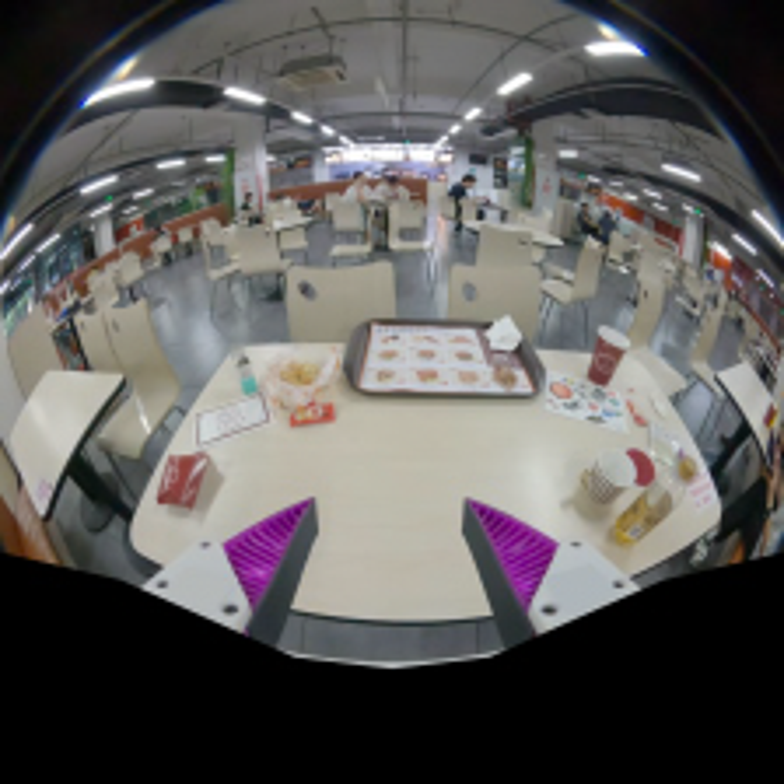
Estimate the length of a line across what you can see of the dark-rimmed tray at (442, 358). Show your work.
Physical size: about 43.0 cm
Edge pixels: (348, 355), (537, 361)
Apparent size = sqrt((537 - 348)^2 + (361 - 355)^2) = 189 px
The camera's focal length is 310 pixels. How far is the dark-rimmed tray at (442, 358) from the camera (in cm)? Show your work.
Distance from the camera = focal length * physical size / apparent size = 310 * 43.0 / 189 = 70.5 cm
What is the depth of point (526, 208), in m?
5.217
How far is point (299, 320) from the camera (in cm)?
93.5
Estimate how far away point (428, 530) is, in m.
0.381
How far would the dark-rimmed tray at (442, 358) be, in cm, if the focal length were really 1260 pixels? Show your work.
Distance from the camera = focal length * physical size / apparent size = 1260 * 43.0 / 189 = 286.7 cm
